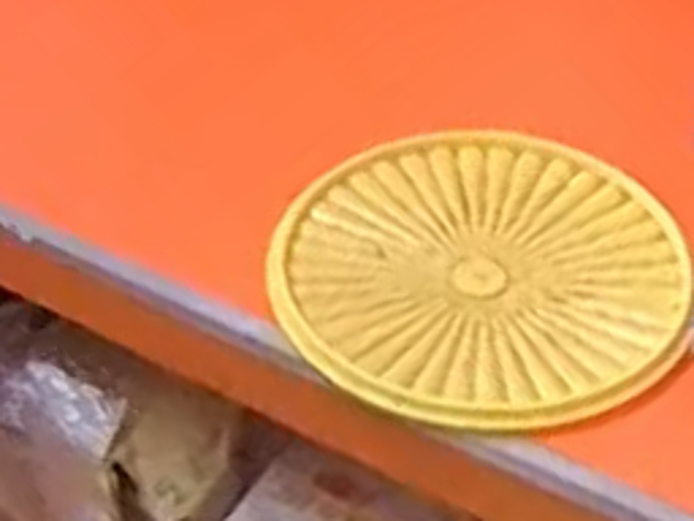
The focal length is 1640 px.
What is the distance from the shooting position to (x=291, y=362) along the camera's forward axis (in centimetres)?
100.0

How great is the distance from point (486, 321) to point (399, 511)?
0.329 meters

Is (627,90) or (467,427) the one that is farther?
(627,90)

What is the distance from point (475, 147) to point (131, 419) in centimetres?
39.2

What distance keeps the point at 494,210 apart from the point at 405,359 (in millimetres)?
141

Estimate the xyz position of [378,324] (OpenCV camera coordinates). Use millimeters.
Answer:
(19, 40, 1035)

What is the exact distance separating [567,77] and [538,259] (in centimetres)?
38.4

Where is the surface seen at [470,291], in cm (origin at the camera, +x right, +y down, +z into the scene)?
(7.7, 2.0, 105.3)

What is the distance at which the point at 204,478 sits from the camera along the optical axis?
1.307 m

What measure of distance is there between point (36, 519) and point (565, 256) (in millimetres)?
607

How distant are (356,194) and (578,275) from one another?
0.515 feet

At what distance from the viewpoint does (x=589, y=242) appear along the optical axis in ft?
3.530

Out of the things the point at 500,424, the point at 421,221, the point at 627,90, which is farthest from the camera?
the point at 627,90

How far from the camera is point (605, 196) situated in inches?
43.43

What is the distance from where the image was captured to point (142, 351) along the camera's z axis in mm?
1064

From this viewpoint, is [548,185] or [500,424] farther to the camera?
[548,185]

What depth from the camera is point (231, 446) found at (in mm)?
1311

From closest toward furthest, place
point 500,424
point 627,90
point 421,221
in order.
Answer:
1. point 500,424
2. point 421,221
3. point 627,90

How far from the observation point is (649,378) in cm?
97.9

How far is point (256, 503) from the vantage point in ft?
4.362

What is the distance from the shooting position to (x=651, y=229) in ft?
3.536

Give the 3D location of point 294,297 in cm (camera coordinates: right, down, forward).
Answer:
(-3.4, 2.3, 104.4)
